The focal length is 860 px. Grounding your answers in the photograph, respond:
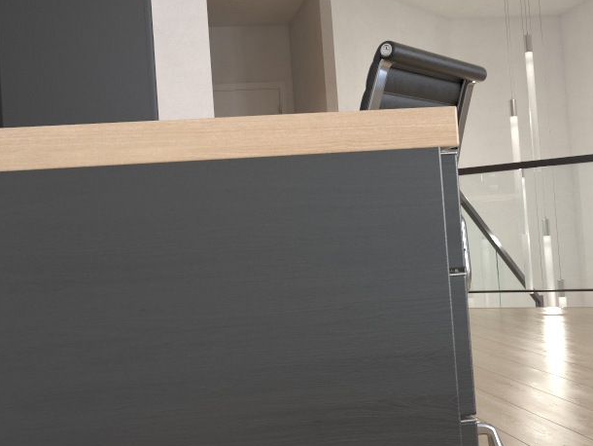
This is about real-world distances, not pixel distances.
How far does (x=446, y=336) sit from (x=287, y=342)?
0.17 meters

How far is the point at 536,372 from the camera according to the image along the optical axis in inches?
138

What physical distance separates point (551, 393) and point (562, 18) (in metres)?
6.85

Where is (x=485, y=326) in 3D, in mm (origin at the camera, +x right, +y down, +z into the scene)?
(1103, 604, 5073)

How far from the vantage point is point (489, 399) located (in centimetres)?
303

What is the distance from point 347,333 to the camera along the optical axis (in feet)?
2.87

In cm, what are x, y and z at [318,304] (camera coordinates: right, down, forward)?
(2, 8, 87)

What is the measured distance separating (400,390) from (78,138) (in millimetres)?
408

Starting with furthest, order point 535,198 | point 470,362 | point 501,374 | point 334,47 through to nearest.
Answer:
point 334,47 > point 535,198 > point 501,374 > point 470,362

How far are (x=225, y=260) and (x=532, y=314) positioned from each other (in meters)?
4.99

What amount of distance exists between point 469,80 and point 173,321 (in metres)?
1.35

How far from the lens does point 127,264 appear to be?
84 centimetres

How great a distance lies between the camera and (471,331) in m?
4.89

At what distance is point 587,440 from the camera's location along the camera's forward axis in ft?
7.90

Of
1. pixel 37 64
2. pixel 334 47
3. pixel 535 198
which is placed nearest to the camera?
pixel 37 64

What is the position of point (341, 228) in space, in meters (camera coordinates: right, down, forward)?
(0.05, 0.01, 0.87)

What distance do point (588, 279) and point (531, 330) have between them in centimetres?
120

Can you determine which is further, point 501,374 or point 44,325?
point 501,374

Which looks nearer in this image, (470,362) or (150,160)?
(150,160)

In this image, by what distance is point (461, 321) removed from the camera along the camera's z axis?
902 millimetres

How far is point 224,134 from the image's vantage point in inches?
33.7

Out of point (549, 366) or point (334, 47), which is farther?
point (334, 47)

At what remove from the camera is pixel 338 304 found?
0.87 metres
